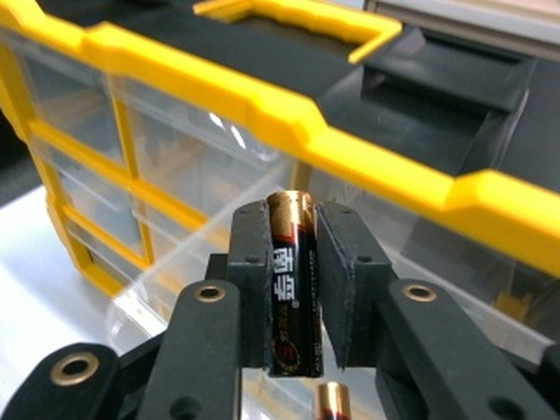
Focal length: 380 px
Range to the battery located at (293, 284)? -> 9.5 centimeters
